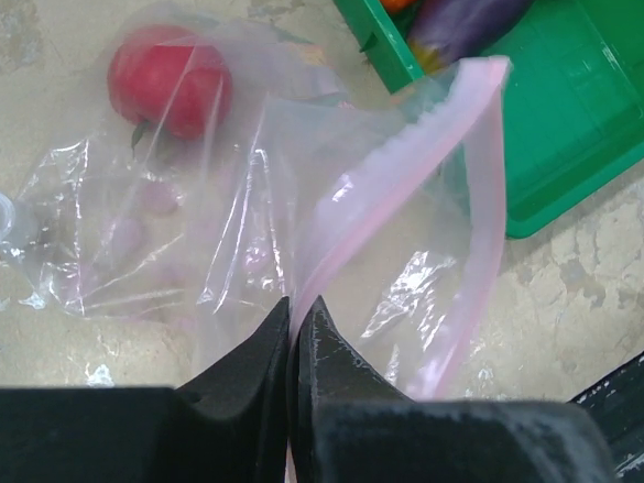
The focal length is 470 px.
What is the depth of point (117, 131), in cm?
34.0
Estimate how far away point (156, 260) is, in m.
0.331
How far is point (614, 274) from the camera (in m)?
0.404
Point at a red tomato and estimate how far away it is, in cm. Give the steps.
Location: (170, 81)
Endpoints: (112, 60), (230, 98)
Apparent size = sqrt((230 - 112)^2 + (98 - 60)^2) = 124 px
Actual size: about 7.5 cm
Distance from the camera = focal length * actual size / apparent size = 470 * 7.5 / 124 = 28.4 cm
